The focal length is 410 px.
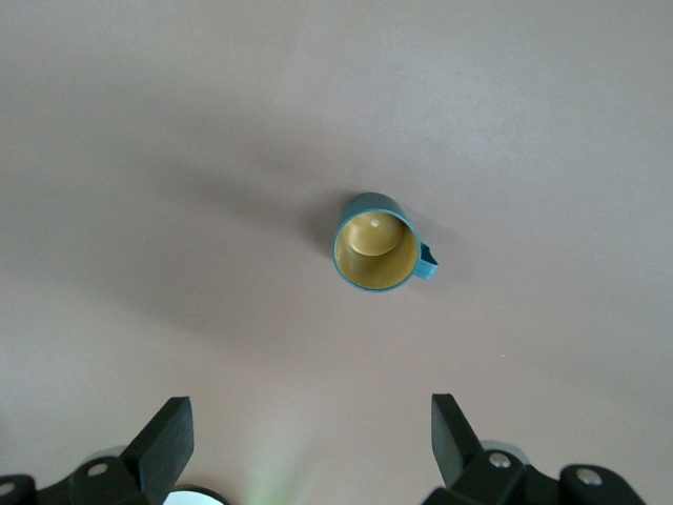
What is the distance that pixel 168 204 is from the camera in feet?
1.549

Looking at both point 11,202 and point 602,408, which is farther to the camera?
point 602,408

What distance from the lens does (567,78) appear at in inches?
15.92

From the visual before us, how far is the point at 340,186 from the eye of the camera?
45.4 centimetres

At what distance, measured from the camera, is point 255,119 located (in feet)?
1.431

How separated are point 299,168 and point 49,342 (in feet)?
1.364

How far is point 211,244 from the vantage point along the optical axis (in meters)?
0.485

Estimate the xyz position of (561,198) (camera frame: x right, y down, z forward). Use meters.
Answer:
(0.243, -0.061, 0.442)

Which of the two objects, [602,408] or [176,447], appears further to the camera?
[602,408]

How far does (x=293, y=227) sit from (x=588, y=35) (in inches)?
13.99

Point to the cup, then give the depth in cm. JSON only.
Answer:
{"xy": [375, 242], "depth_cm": 46.3}

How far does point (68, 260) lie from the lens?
503mm

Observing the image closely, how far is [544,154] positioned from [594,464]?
0.433m

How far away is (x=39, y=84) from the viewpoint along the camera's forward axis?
1.435ft

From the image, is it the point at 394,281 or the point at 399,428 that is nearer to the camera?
the point at 394,281

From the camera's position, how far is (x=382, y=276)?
1.371 ft

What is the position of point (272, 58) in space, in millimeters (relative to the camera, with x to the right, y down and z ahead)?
(-68, -201, 416)

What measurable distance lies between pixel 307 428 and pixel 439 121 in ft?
1.413
